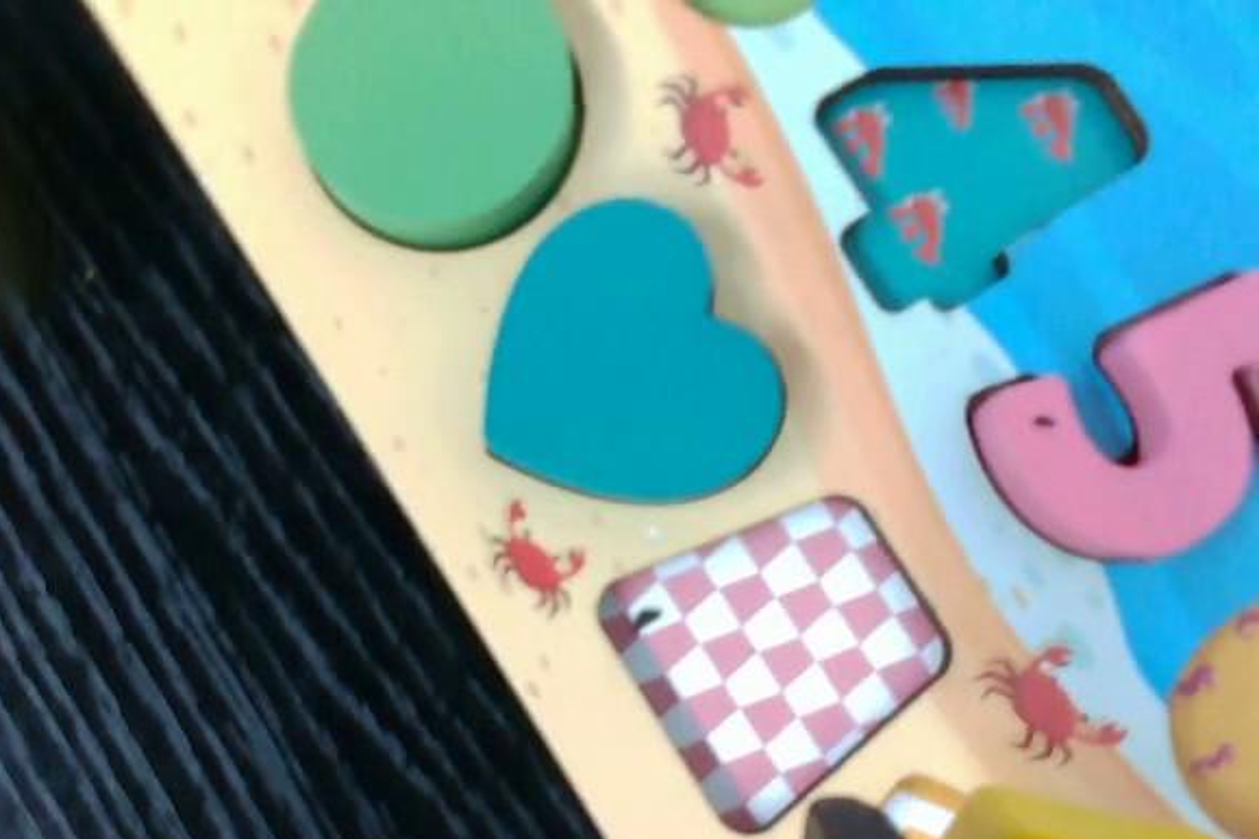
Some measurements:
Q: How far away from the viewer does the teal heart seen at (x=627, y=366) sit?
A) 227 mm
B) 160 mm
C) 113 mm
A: B
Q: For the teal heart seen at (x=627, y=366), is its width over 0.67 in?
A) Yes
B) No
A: A
